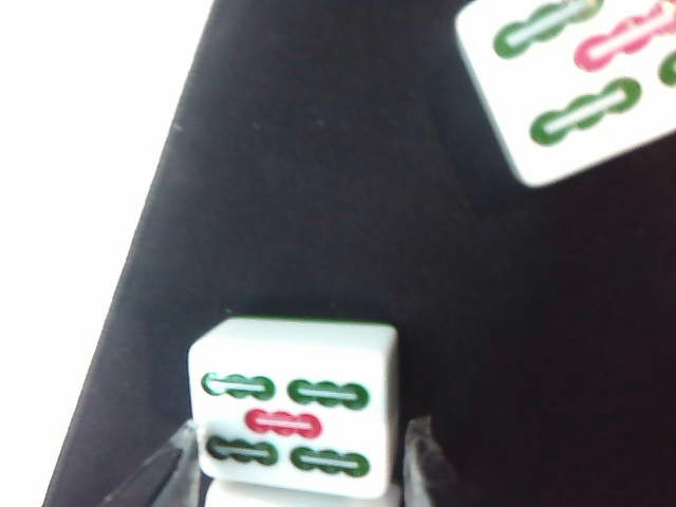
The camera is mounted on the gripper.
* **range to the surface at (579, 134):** 0.079 m
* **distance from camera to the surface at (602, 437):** 0.109 m
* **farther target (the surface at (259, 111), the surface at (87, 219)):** the surface at (87, 219)
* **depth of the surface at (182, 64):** 0.117 m
